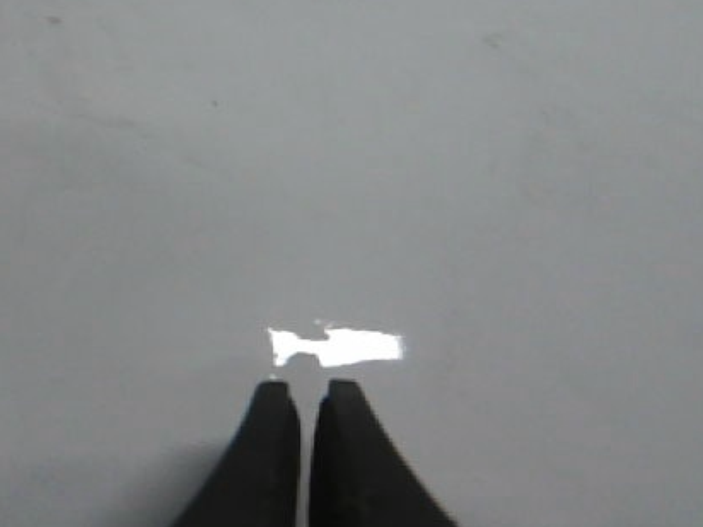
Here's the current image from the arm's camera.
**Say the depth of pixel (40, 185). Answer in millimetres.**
135 millimetres

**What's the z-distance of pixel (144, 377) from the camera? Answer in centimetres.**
13.4 centimetres

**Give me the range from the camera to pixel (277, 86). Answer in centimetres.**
14.3 centimetres

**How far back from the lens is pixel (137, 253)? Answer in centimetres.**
13.7 centimetres

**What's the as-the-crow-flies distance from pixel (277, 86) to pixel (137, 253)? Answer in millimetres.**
37 millimetres

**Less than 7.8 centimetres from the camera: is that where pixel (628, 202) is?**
no

